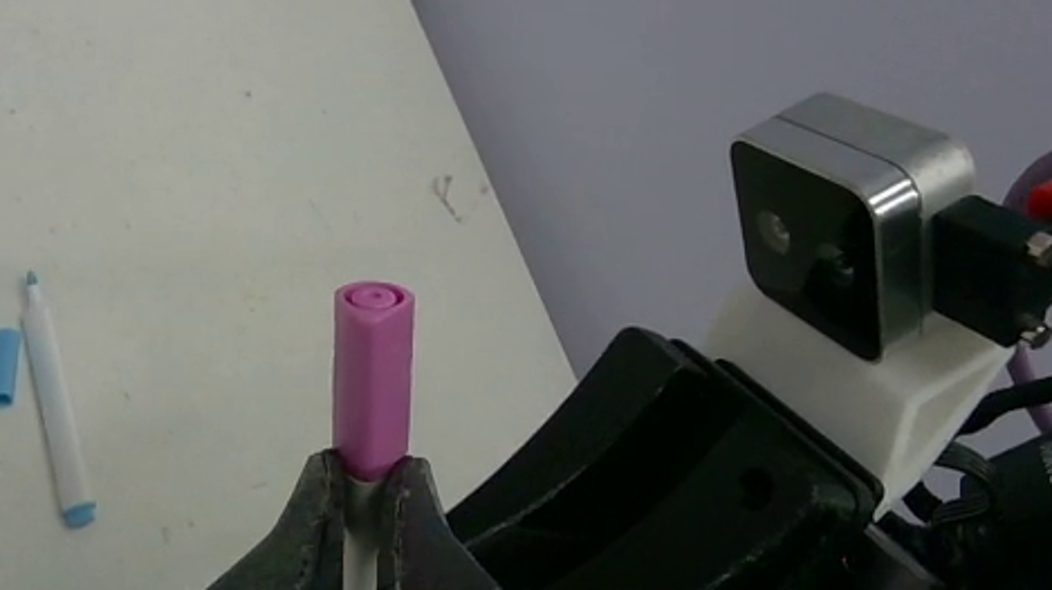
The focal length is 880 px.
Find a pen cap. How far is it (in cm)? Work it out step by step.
Pixel: (373, 315)
Edges: (335, 381), (411, 383)
Size in pixels = sqrt((411 - 335)^2 + (383 - 381)^2) = 76 px
Physical size: about 1.2 cm
Distance from the camera = focal length * physical size / size in pixels = 880 * 1.2 / 76 = 13.9 cm
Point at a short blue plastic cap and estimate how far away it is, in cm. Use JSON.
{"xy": [1, 348], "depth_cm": 35.5}
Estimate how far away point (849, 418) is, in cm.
17.2
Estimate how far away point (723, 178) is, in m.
0.749
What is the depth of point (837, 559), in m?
0.156
